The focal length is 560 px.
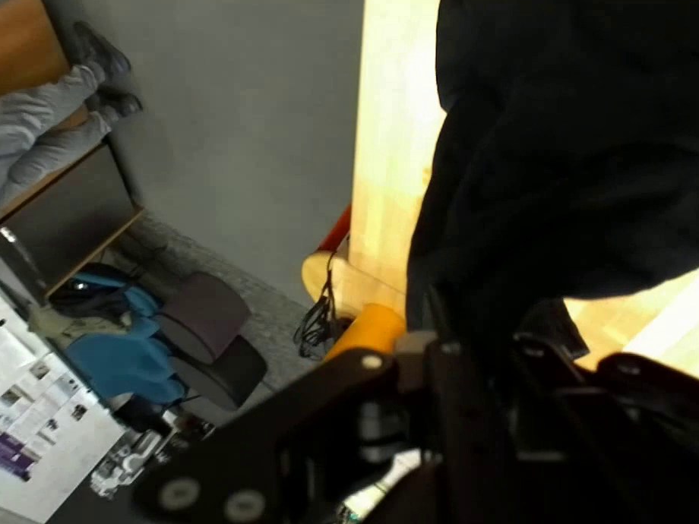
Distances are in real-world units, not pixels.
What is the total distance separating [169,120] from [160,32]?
0.455 m

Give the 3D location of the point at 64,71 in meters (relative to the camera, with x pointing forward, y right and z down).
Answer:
(2.352, -1.186, -0.796)

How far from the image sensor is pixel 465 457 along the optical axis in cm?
8.4

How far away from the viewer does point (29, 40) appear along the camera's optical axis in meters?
2.168

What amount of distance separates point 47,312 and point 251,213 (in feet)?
4.032

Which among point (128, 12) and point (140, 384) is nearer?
point (128, 12)

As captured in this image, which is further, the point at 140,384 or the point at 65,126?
the point at 140,384

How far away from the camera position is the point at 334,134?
1927mm

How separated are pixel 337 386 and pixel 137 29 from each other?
236.3 cm

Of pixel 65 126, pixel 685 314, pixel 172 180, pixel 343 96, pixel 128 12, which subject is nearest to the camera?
pixel 685 314

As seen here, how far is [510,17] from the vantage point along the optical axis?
169 mm

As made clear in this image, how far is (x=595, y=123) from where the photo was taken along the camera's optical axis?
164mm

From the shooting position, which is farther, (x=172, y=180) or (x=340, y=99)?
(x=172, y=180)

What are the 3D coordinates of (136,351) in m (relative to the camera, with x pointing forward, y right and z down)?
(3.254, -1.232, 0.518)

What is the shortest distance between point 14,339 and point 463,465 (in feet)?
11.783

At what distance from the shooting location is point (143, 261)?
3.544 m

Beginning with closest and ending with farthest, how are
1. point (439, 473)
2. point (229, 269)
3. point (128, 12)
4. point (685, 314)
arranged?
1. point (439, 473)
2. point (685, 314)
3. point (128, 12)
4. point (229, 269)

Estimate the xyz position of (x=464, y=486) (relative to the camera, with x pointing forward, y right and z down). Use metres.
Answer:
(0.076, 0.016, 0.031)

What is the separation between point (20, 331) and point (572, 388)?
357.4cm

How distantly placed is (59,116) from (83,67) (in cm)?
24.0

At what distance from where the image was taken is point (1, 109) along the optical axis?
83.21 inches

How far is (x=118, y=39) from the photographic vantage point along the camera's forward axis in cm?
224.4

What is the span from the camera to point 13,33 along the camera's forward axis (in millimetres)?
2113
